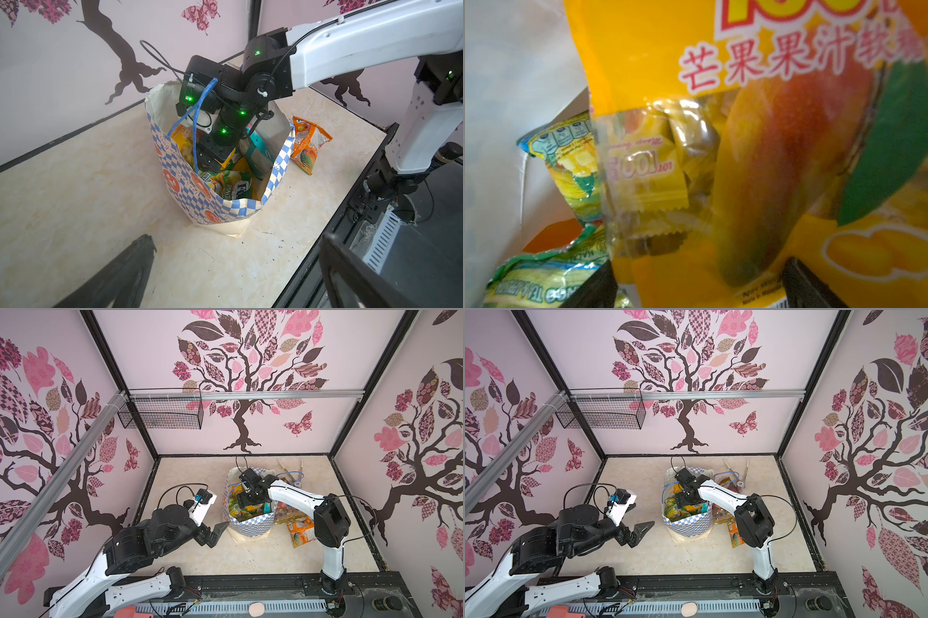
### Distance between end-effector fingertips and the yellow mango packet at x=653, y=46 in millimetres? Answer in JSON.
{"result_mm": 88}

